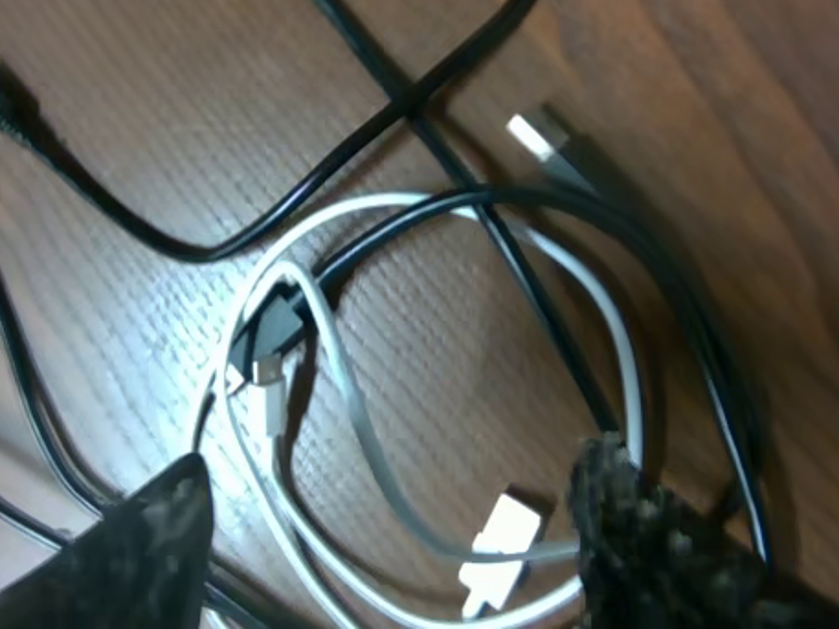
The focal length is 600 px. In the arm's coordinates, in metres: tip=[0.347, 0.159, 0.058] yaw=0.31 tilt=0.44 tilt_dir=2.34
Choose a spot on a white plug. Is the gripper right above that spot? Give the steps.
White plug: at (507, 536)
Going straight down, the gripper lands at: (430, 415)
Gap right in the image ≈ 0.021 m
Gap up in the image ≈ -0.032 m
Image right, in the arm's axes = (cos(yaw), sin(yaw)) = (cos(0.31), sin(0.31)) = (0.952, 0.305)
Image up, in the arm's axes = (-sin(yaw), cos(yaw)) = (-0.305, 0.952)
Move = gap right × image right + gap up × image up = 0.021 × (0.952, 0.305) + (-0.032) × (-0.305, 0.952) = (0.030, -0.024) m
New position = tip + move = (0.347, 0.159) + (0.030, -0.024) = (0.377, 0.135) m
Length of the move = √(0.030² + (-0.024)²) = 0.038 m
Lined up (within 0.02 m)? 0.038 ≥ 0.02, so no
